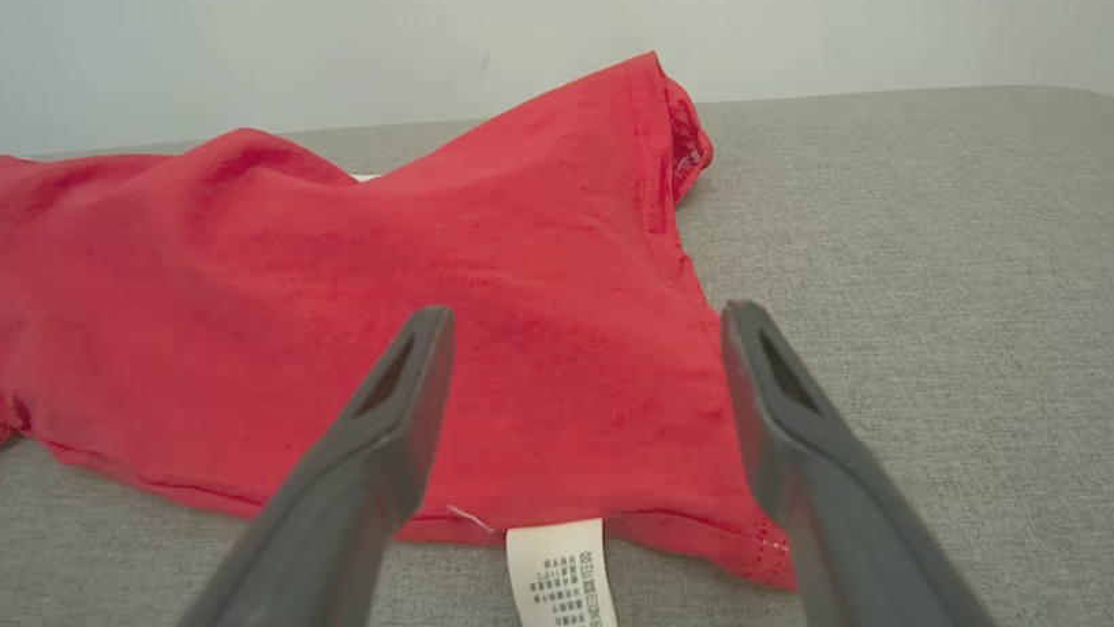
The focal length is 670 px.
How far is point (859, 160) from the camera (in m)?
0.352
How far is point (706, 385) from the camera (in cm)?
19.3
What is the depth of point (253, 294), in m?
0.219
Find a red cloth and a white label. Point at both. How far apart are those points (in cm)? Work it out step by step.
Red cloth: pixel (164, 301), depth ≈ 22.9 cm
White label: pixel (552, 551), depth ≈ 16.9 cm
Difference in the image plane ≈ 15.6 cm
Depth difference = 22.9 - 16.9 = 6.0 cm
Total distance = √(difference in the image plane² + depth difference²) = √(15.6² + 6.0²) = 16.7 cm
